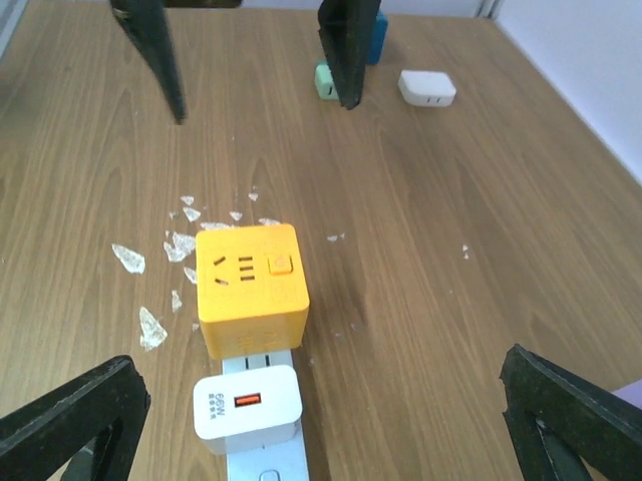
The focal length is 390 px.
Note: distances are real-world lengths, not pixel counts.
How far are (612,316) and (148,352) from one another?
380 mm

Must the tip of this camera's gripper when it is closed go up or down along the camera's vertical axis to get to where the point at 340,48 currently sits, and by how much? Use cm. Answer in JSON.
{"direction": "up", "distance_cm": 14.7}

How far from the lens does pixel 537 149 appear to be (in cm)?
46.6

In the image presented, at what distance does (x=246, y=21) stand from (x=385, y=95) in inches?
9.35

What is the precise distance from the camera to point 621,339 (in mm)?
326

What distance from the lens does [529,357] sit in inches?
3.34

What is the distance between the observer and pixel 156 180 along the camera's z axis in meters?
0.360

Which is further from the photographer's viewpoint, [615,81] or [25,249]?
[615,81]

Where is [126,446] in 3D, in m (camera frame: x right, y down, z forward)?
(-0.043, 0.045, 0.085)

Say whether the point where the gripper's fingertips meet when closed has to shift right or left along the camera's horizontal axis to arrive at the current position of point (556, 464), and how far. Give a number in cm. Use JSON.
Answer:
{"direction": "right", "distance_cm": 4.6}

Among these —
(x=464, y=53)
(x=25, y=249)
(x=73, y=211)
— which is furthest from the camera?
(x=464, y=53)

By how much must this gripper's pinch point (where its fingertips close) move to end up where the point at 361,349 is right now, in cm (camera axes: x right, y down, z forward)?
(2.9, 4.7, 19.6)

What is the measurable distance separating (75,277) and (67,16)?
40.6 centimetres

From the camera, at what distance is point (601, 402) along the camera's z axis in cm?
6.5

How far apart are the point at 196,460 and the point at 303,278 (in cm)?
13.1

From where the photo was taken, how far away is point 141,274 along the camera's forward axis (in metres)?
0.304

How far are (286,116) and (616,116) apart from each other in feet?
1.396

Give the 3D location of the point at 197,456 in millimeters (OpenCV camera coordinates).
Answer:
(-76, 131, 237)

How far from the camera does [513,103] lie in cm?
52.1

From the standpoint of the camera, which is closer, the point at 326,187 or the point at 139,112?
the point at 326,187

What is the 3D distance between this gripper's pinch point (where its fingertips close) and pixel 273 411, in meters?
0.104

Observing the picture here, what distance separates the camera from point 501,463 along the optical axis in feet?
0.845

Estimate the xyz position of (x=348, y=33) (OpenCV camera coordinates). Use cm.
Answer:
(1.4, -11.6, 21.7)

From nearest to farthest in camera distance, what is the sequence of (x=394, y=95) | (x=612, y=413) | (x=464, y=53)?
(x=612, y=413) → (x=394, y=95) → (x=464, y=53)

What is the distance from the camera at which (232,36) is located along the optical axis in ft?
1.725

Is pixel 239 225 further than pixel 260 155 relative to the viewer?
No

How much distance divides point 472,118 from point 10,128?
0.503m
